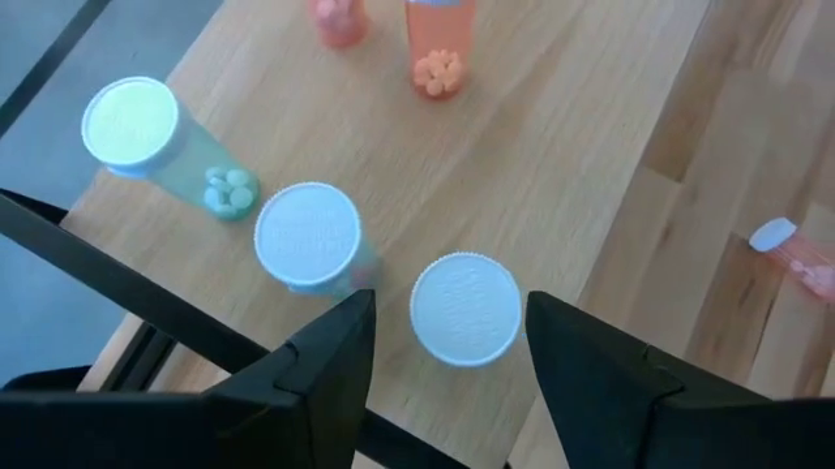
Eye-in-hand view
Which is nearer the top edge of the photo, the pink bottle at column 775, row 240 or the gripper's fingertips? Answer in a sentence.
The pink bottle at column 775, row 240 is nearer the top of the photo than the gripper's fingertips.

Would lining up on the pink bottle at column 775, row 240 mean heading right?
Yep

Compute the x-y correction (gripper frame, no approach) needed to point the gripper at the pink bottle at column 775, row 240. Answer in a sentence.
It's 22.8 centimeters right and 4.2 centimeters down.

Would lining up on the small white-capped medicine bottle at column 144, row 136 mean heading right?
Nope

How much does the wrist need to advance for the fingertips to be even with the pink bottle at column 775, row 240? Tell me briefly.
Roughly 16.7 centimeters.

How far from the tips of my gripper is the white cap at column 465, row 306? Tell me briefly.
Around 1.5 centimeters, I'd say.

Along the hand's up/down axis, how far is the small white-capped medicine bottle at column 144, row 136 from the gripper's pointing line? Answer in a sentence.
Shift 4.3 centimeters up to line up.

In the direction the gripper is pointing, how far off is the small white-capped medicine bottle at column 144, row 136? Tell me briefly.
Estimated 1.4 centimeters.

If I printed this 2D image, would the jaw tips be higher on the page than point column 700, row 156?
Nope.

